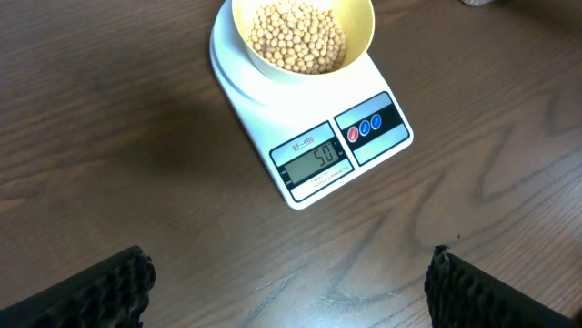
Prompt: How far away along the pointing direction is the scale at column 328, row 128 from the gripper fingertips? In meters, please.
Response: roughly 0.20 m

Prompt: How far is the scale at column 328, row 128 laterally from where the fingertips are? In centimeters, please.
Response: 3 cm to the right

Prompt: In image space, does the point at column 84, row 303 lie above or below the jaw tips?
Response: below

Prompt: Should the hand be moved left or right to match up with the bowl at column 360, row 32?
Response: right

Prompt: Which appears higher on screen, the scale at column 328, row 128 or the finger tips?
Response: the scale at column 328, row 128

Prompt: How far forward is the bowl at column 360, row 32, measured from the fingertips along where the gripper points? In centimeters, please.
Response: roughly 22 cm

